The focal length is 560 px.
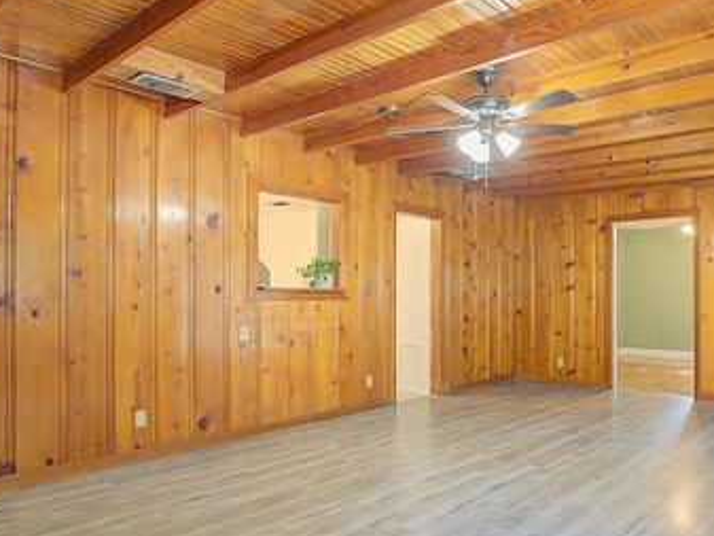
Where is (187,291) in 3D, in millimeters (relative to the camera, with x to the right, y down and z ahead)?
(-1340, 200, 4691)

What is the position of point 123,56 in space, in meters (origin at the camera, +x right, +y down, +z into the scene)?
(-1.32, -1.21, 3.45)

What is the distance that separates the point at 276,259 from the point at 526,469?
5220 mm

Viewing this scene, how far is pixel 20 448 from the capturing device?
3.82m

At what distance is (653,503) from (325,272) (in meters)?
3.47

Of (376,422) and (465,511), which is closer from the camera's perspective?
(465,511)

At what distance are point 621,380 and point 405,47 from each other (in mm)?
6270

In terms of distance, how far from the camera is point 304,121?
497 cm

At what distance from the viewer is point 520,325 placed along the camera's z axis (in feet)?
26.1

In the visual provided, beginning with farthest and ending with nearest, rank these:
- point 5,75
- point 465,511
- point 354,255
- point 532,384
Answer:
point 532,384
point 354,255
point 5,75
point 465,511

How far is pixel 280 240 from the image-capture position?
322 inches

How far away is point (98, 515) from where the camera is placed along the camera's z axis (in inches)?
128

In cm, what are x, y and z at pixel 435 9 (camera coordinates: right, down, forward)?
(39, -123, 271)

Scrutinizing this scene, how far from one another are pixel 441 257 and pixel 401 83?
3.58 m

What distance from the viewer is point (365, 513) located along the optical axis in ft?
10.2

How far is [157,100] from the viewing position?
4587mm

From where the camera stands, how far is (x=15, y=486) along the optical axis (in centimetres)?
378

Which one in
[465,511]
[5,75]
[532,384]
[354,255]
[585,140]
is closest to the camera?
[465,511]

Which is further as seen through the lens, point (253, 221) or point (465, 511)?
point (253, 221)

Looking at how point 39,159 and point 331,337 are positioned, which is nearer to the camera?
point 39,159

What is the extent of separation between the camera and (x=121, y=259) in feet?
14.3

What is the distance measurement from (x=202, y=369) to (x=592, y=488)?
122 inches

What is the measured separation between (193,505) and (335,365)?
8.17 feet
